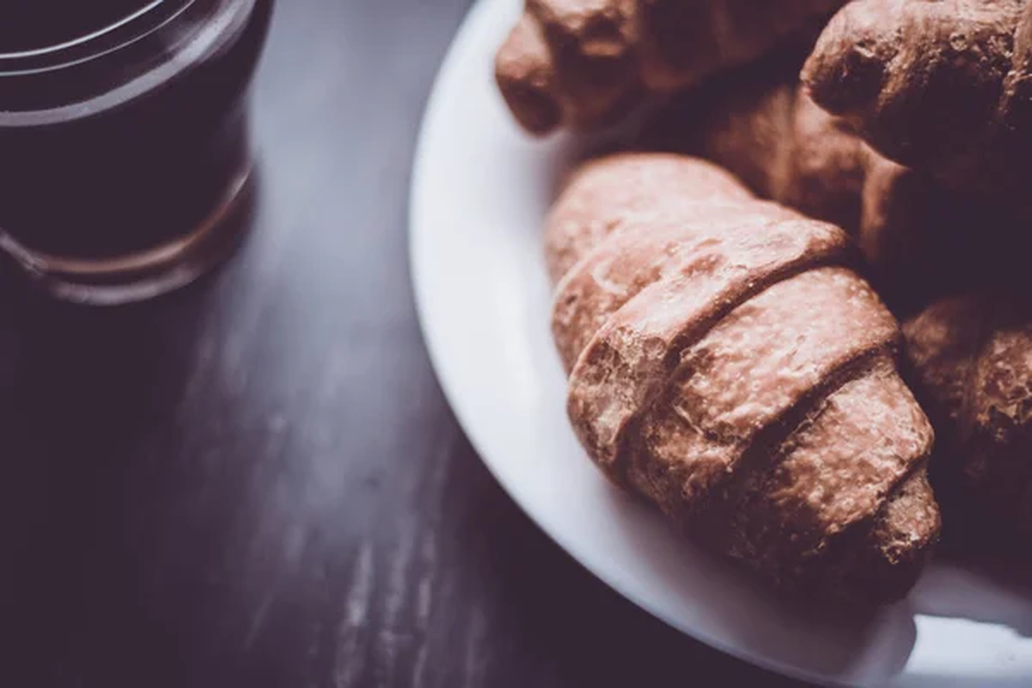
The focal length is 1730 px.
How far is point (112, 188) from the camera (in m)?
0.376
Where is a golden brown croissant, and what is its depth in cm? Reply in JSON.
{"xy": [742, 377], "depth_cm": 31.3}
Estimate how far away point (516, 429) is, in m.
0.357
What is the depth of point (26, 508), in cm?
39.9
